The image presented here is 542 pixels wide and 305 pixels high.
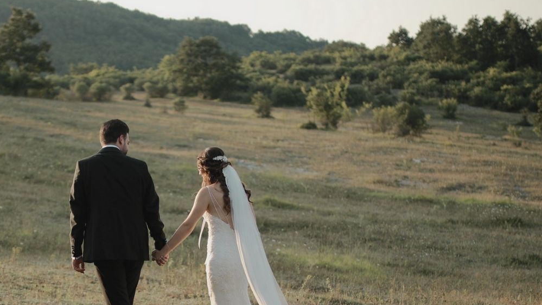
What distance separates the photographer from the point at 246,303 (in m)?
6.12

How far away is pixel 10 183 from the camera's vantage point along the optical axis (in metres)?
19.4

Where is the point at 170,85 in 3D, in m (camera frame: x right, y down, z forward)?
(-11.37, -7.57, 71.03)

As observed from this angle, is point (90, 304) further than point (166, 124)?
No

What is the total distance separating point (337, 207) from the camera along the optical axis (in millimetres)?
19897

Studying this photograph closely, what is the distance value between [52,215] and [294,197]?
8.42m

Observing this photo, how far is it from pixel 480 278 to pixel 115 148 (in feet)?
28.9

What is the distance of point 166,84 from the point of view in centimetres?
7173

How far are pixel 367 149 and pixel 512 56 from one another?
185 feet

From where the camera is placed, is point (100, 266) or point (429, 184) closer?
point (100, 266)

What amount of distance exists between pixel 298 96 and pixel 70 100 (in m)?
22.8

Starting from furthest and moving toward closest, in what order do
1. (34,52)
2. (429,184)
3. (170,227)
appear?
(34,52) → (429,184) → (170,227)

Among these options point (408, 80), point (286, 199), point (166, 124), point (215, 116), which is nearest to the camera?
point (286, 199)

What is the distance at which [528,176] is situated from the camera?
87.4 feet

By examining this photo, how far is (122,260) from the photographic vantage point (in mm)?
5864

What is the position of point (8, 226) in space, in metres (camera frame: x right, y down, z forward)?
(-6.11, 1.70, 13.91)

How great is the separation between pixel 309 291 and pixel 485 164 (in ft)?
66.4

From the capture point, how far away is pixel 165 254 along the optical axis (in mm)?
6259

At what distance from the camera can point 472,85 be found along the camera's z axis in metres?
69.2

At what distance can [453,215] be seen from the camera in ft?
63.6

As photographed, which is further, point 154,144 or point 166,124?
point 166,124

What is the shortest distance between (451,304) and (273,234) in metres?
5.97

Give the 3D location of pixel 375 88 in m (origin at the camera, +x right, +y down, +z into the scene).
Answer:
(10.49, -6.41, 67.67)
